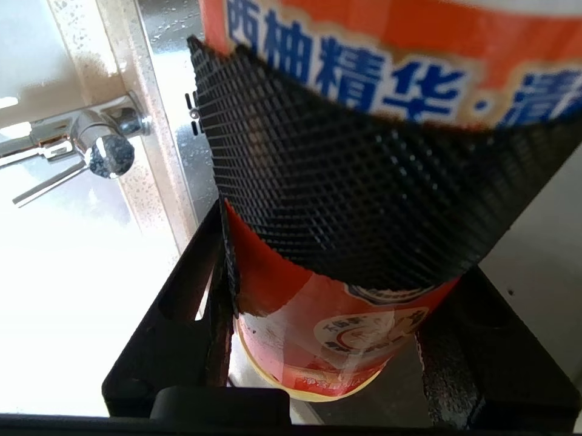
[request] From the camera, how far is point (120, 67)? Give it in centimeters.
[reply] 41.9
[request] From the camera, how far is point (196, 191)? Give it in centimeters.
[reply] 46.9
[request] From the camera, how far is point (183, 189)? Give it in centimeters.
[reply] 46.4
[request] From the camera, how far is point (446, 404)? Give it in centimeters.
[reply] 9.1
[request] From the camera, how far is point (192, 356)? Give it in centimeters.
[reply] 8.2
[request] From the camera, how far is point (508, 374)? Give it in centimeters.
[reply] 7.9
